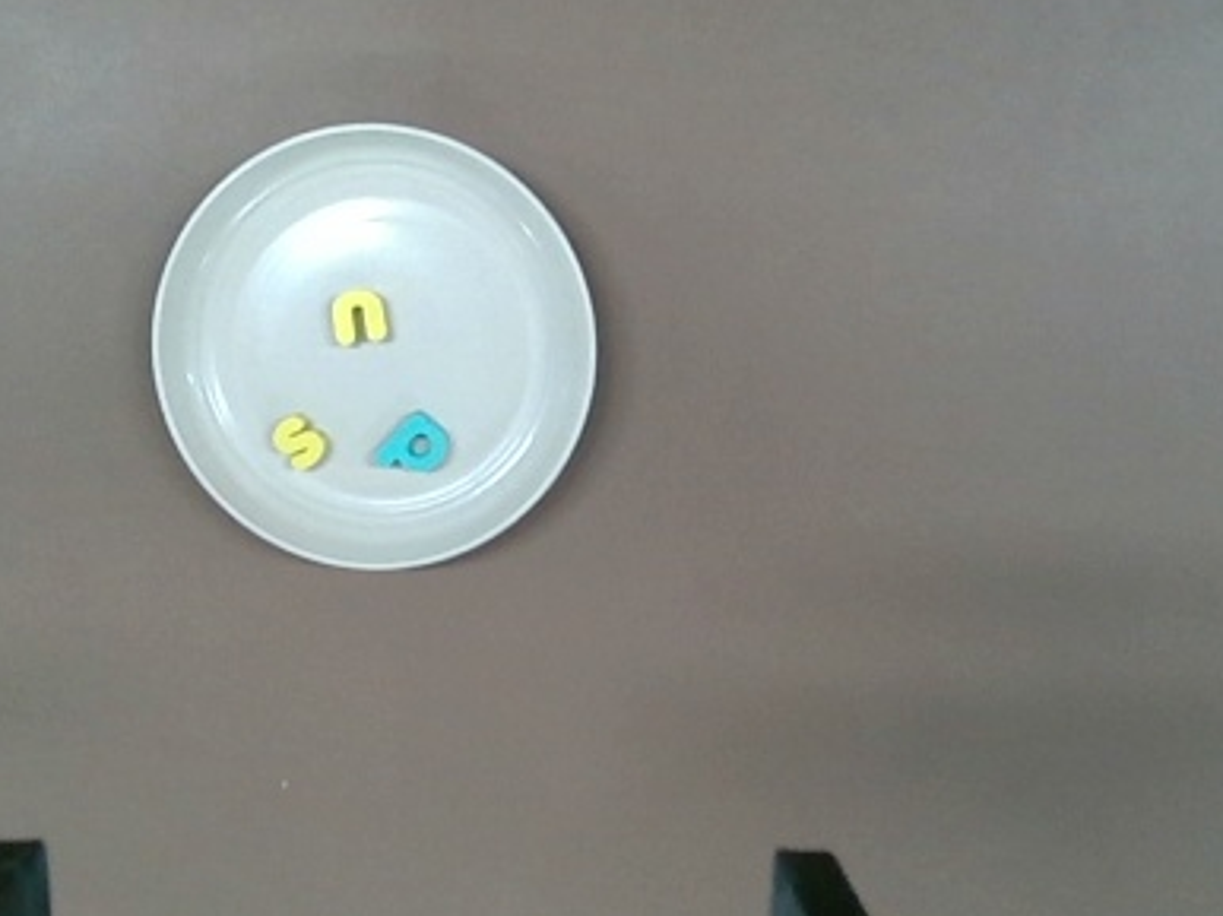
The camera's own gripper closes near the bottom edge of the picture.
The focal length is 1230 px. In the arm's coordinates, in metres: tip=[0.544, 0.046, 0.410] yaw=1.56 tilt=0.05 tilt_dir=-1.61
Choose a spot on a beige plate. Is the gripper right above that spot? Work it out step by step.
Beige plate: pixel (464, 267)
Spot straight below the gripper: (517, 460)
Gap right in the picture ≈ -0.023 m
Gap up in the picture ≈ 0.088 m
Picture right, in the arm's axes = (cos(yaw), sin(yaw)) = (cos(1.56), sin(1.56)) = (0.011, 1.000)
Picture up, in the arm's axes = (-sin(yaw), cos(yaw)) = (-1.000, 0.011)
Move = gap right × picture right + gap up × picture up = -0.023 × (0.011, 1.000) + 0.088 × (-1.000, 0.011) = (-0.088, -0.022) m
New position = tip + move = (0.544, 0.046) + (-0.088, -0.022) = (0.456, 0.024) m
Length of the move = √((-0.088)² + (-0.022)²) = 0.091 m
Lined up (within 0.02 m)? 0.091 ≥ 0.02, so no
